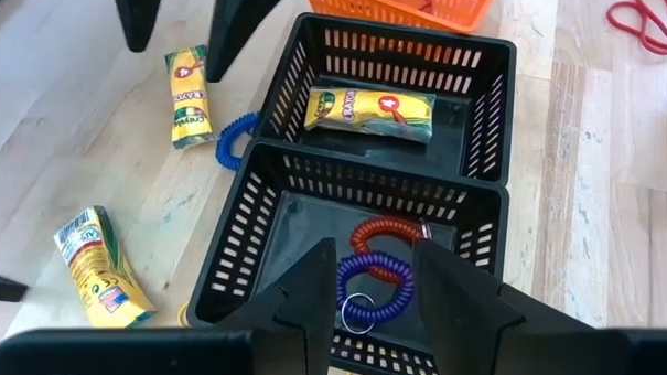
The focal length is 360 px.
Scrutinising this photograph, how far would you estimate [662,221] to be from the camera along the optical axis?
0.789 ft

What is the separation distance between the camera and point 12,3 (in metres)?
0.365

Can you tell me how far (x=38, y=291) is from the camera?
0.251 meters

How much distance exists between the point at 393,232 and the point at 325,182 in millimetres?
56

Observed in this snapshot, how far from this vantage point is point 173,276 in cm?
24.9

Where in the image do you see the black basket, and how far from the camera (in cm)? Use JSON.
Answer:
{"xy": [272, 206], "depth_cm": 25.0}

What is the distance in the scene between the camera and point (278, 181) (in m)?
0.249

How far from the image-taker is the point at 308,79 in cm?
27.9

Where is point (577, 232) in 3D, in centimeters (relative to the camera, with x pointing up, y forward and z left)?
(-3.1, 24.2, -16.8)

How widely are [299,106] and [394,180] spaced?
10.2 cm

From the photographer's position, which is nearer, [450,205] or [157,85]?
[450,205]

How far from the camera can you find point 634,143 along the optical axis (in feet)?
0.865

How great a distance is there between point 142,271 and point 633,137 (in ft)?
1.233

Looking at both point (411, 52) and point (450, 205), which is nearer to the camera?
point (450, 205)

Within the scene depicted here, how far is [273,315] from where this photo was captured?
6.1 centimetres

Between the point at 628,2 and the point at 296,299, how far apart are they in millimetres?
413

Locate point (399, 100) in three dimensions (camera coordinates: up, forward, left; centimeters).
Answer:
(6.3, 25.9, -4.8)

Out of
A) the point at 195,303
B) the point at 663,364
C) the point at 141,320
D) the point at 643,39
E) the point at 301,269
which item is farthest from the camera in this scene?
the point at 643,39
